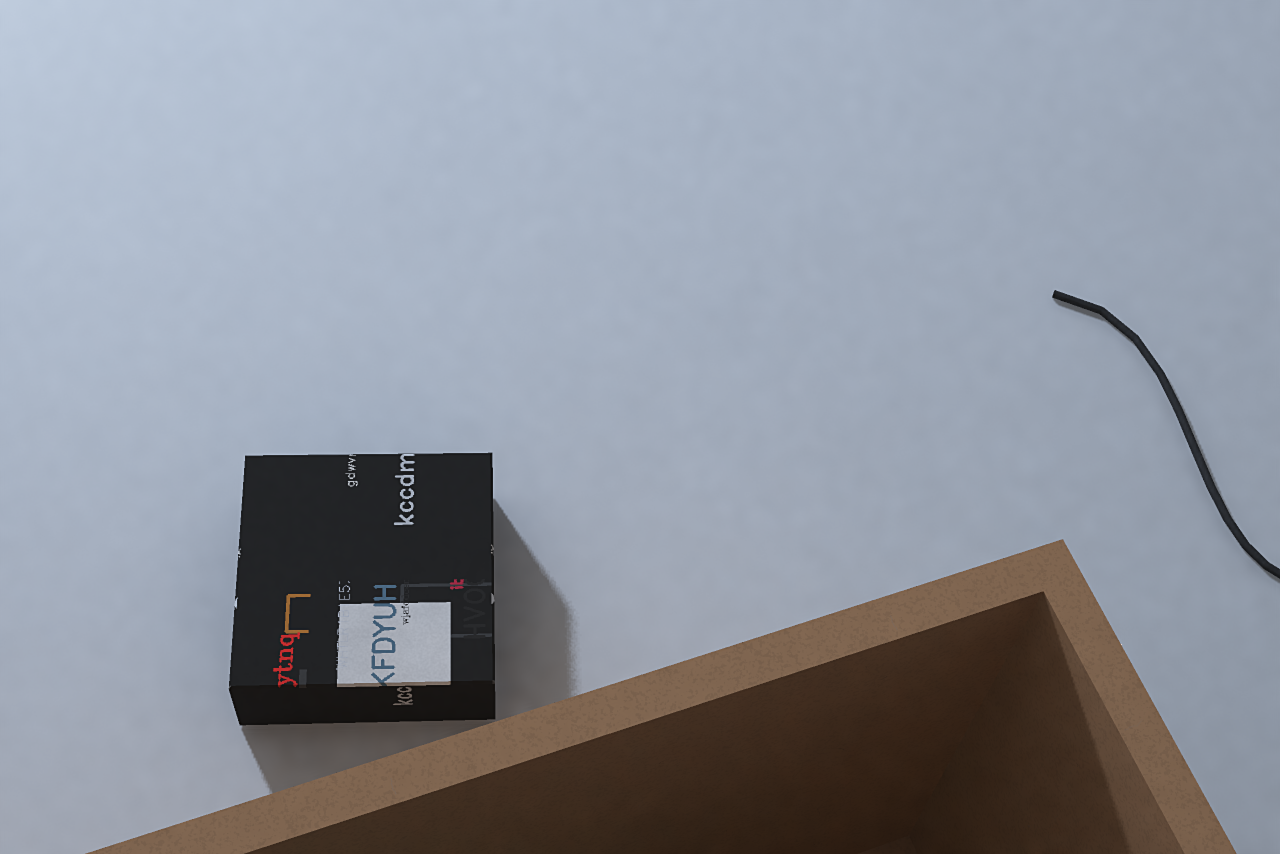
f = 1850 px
(1) Estimate the depth separation of the box at (365, 589) relative to the spot at (1051, 620). Give it in millimeters.
Solution: 145 mm
(2) Can you tell me which is farther away, the spot at (1123, 630) or the spot at (892, 190)?
Solution: The spot at (892, 190)
(3) How far is the spot at (484, 563) from where the picture was taken in millimeters?
Solution: 583 mm
(4) More than 1600 mm between the camera and the spot at (104, 386)? Answer yes or no.
Solution: No
(5) Distance of the spot at (397, 598) from the lens in millimeters?
Solution: 574 mm
(6) Camera distance of the spot at (320, 368) in millimeters?
Solution: 652 mm
(7) The box at (365, 589) from the spot at (104, 386), distance in millimeters?
Solution: 137 mm
